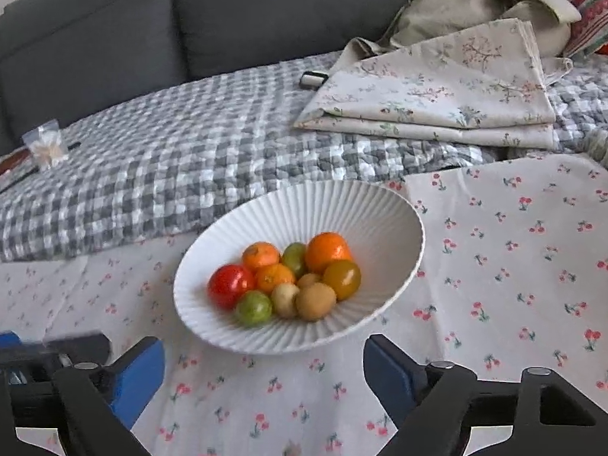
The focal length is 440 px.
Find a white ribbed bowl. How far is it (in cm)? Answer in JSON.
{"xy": [380, 227], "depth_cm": 37.6}
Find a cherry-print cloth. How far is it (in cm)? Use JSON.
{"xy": [545, 267], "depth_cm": 29.8}
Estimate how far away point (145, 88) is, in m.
0.975
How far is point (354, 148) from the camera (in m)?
0.475
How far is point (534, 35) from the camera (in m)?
0.462
